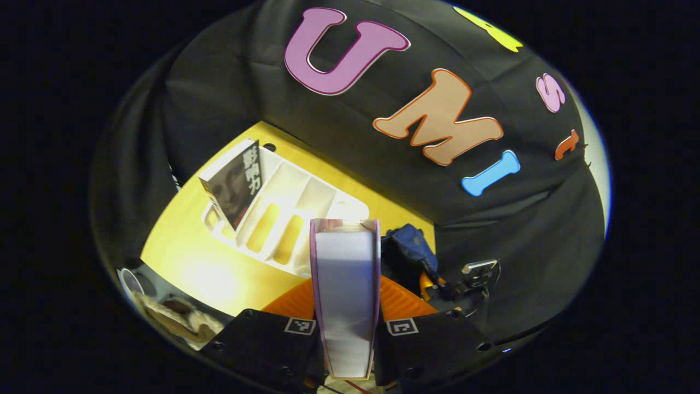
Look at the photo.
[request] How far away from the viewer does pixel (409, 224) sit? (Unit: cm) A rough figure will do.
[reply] It's about 70cm away.
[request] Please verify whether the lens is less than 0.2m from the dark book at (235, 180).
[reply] No
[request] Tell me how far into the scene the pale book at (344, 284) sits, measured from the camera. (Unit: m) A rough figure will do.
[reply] I'd say 0.08m.
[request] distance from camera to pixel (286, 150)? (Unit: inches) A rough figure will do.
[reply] Pixel (286, 150) sits about 27in away.
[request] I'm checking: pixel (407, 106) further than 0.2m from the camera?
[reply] Yes
